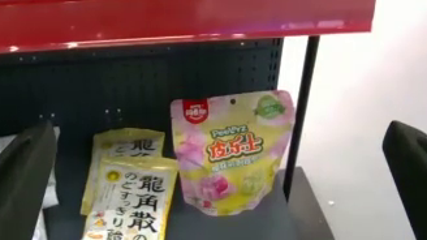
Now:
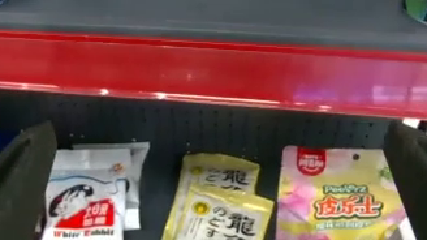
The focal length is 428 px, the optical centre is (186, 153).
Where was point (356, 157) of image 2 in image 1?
[232, 101]
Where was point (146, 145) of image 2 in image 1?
[56, 130]
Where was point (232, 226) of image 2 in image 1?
[143, 186]
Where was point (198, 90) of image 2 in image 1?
[63, 37]
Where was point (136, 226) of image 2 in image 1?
[54, 202]
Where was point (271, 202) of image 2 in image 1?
[175, 161]
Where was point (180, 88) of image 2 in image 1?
[47, 37]
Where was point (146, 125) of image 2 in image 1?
[52, 110]
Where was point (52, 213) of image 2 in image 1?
out of view
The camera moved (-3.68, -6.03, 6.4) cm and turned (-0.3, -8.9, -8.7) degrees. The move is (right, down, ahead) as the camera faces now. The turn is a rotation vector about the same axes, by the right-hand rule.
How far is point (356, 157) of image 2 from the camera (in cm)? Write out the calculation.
Same point in image 1: (232, 101)
Lens distortion: small
Without the rotation = (232, 101) rotated by (0.3, 8.9, 8.7) degrees = (309, 110)
Parallax in x = 309 - 356 = -47 px
Pixels from centre = 309 - 186 = 123 px
Depth = (focal length * move right - pixels from centre * move ahead) / parallax = (428 * (-3.68) - 123 * 6.4) / (-47) = (-1575.04 - 787.2) / (-47) = -2362.24 / (-47) = 50.3 cm
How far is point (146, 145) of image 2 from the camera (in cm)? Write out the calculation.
Same point in image 1: (56, 130)
Lens distortion: small
Without the rotation = (56, 130) rotated by (0.3, 8.9, 8.7) degrees = (131, 115)
Parallax in y = 115 - 145 = -30 px
Pixels from centre = 115 - 153 = -38 px
Depth = (focal length * move down - pixels from centre * move ahead) / parallax = (428 * (-6.03) - (-38) * 6.4) / (-30) = (-2580.84 - (-243.2)) / (-30) = -2337.64 / (-30) = 77.9 cm
